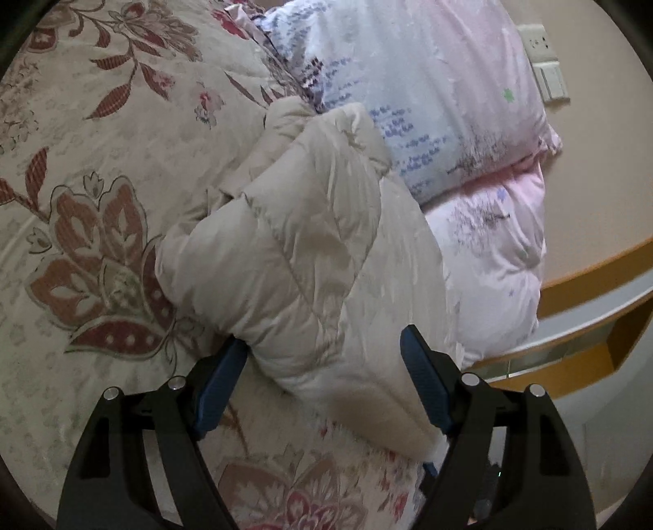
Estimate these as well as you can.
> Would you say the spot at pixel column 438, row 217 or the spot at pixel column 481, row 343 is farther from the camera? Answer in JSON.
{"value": "spot at pixel column 481, row 343"}
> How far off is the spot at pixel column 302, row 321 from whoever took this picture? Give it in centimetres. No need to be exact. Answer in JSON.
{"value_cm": 11}
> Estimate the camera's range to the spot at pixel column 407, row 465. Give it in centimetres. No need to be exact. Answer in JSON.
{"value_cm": 26}
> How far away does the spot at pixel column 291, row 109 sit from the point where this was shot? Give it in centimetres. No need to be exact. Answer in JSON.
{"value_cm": 18}
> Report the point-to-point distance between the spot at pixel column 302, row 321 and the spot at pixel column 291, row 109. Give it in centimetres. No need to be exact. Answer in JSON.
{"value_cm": 17}
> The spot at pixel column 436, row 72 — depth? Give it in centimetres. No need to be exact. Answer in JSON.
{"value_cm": 24}
